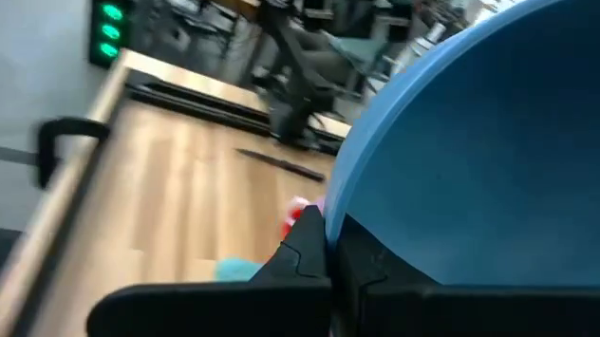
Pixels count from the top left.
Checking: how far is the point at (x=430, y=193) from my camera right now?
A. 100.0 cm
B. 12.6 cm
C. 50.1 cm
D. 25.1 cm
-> B
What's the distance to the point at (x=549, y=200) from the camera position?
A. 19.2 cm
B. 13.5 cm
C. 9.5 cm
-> B
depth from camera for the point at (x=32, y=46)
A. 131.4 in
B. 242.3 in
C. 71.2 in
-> C
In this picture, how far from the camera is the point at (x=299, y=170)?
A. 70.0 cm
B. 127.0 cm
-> A
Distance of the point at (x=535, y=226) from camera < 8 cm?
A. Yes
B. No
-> B
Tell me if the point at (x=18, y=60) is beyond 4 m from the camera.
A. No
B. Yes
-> A
